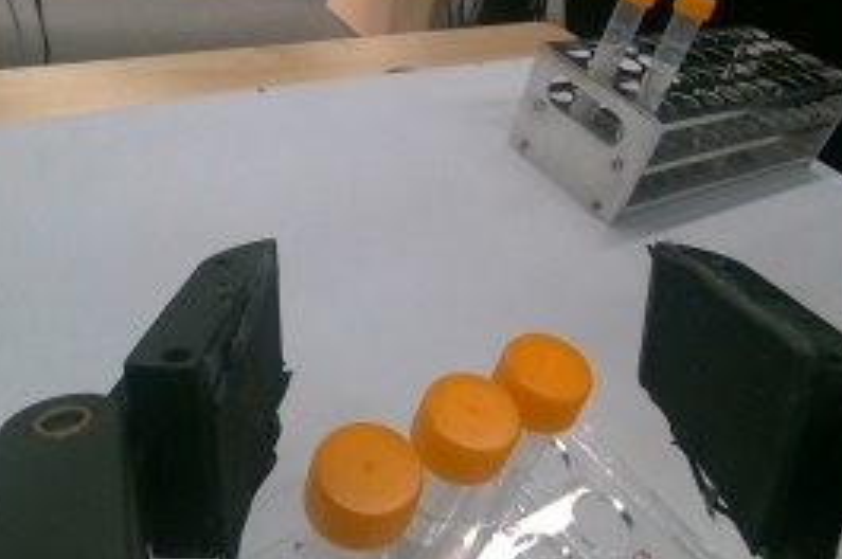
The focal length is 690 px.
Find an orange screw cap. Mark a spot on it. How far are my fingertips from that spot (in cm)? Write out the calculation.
Where the fingertips would meet: pixel (454, 294), depth ~ 11.2 cm
Orange screw cap: pixel (541, 373), depth ~ 15.0 cm
Forward = object depth - fingertip depth = 15.0 - 11.2 = 3.8 cm
Right of the fingertips ~ 2.2 cm
Down from the fingertips ~ 1.8 cm
Distance = sqrt(forward**2 + right**2 + down**2) = sqrt(3.8**2 + 2.2**2 + 1.8**2) = 4.7 cm
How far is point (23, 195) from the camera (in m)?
0.345
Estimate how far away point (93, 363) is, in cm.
27.8
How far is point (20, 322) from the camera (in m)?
0.286
